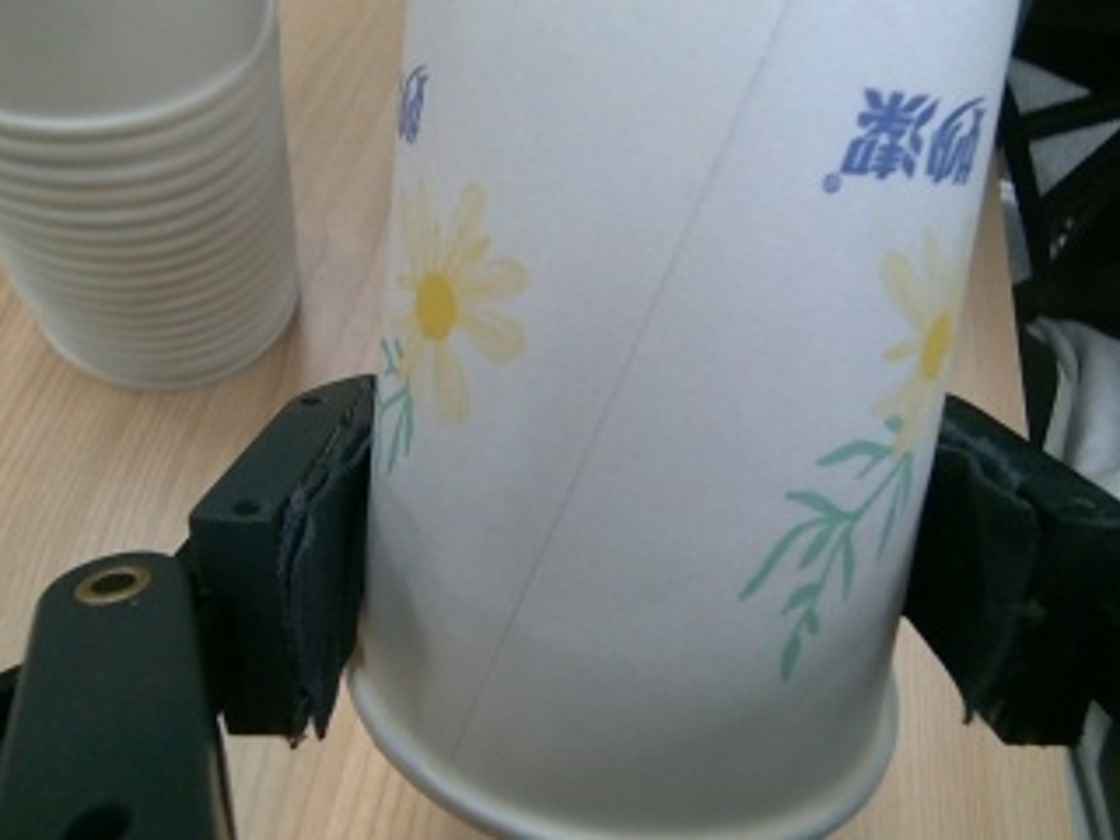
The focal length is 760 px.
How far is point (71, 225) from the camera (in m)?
0.150
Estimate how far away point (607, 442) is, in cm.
6.5
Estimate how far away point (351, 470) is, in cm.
8.5
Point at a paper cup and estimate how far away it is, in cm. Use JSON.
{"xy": [687, 169], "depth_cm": 5.8}
